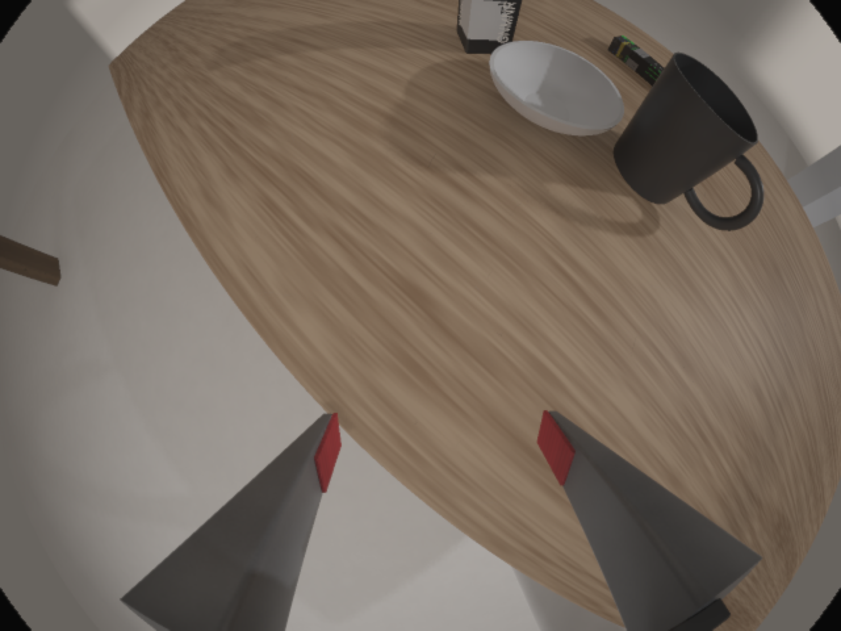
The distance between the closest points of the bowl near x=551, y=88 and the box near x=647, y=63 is 12.1 centimetres.
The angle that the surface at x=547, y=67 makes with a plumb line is 44°.
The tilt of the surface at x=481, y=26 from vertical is 0°.
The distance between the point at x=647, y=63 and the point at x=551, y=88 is 15.3 centimetres.
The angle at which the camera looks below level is 81°.
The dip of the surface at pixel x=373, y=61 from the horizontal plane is 0°.
